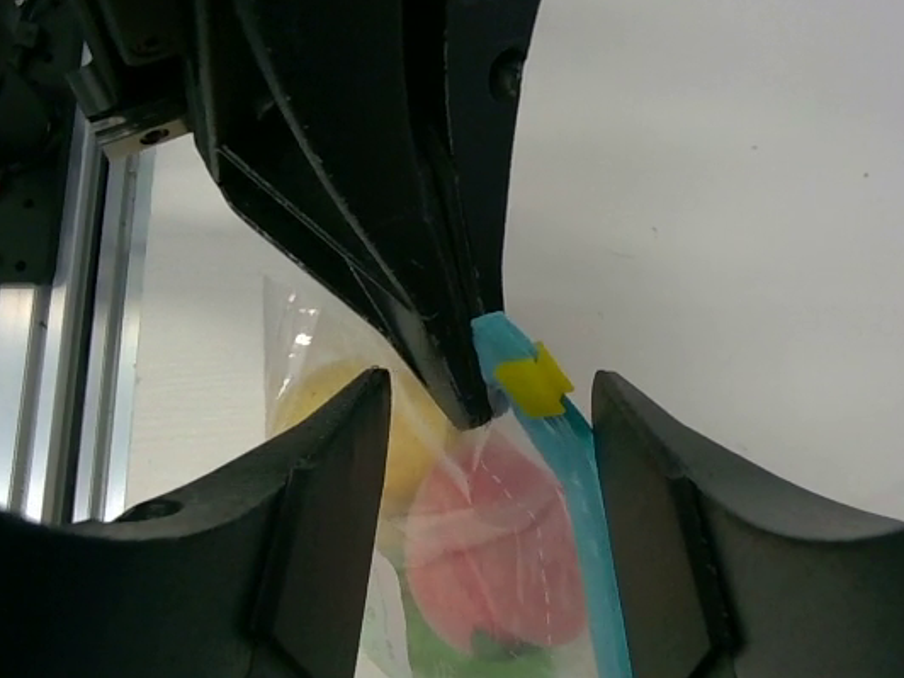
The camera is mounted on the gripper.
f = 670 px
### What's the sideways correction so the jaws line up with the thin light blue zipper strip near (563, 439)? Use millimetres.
16 millimetres right.

